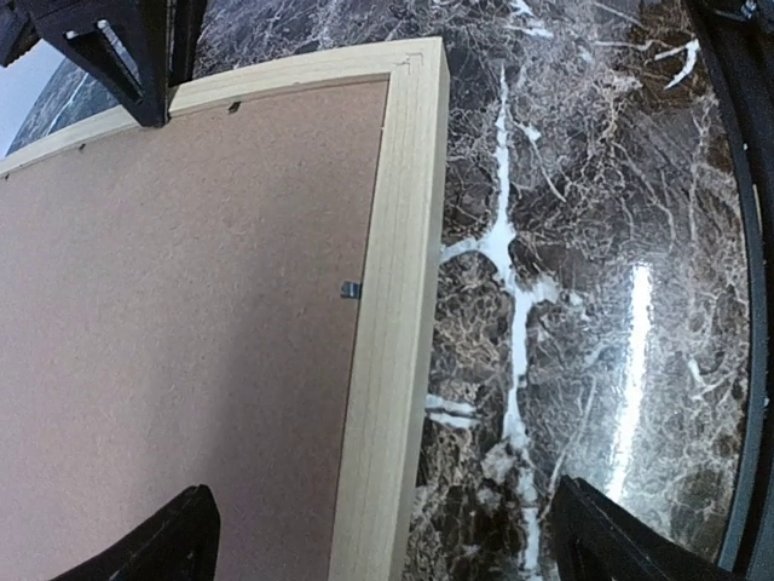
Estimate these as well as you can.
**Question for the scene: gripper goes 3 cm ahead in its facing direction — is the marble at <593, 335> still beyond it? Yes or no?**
yes

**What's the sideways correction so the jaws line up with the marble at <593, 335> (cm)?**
7.7 to the right

